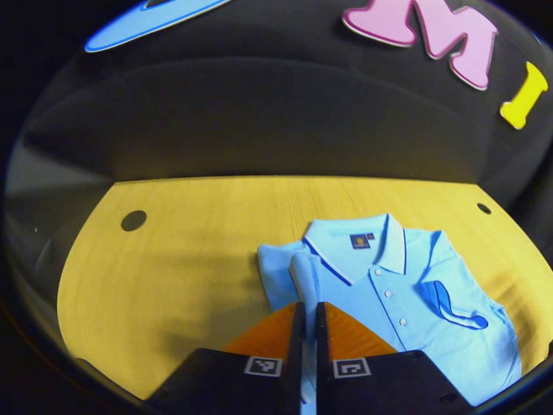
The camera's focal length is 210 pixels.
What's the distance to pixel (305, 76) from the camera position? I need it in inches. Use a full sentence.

Seen from the camera, pixel (305, 76) lies at a depth of 10.0 inches.

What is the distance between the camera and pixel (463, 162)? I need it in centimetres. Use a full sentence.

Looking through the camera, pixel (463, 162) is about 37.8 centimetres away.

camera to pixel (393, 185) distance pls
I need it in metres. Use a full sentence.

Pixel (393, 185) lies at roughly 0.421 metres from the camera.

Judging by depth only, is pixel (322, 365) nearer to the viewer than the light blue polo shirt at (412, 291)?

yes

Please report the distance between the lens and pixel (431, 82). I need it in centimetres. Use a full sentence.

The depth of pixel (431, 82) is 21.8 centimetres.

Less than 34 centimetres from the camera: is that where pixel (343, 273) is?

yes

